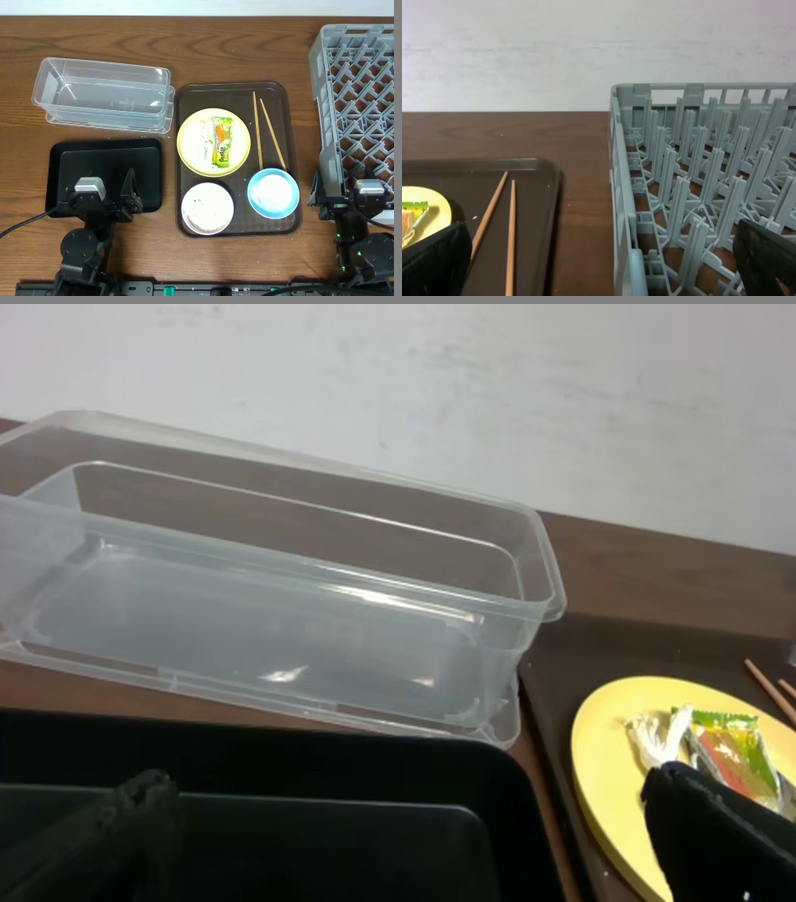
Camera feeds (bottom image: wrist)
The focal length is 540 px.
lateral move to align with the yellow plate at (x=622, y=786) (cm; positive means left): -12.3
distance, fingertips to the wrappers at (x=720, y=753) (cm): 31.3
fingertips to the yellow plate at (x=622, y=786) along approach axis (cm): 16.0
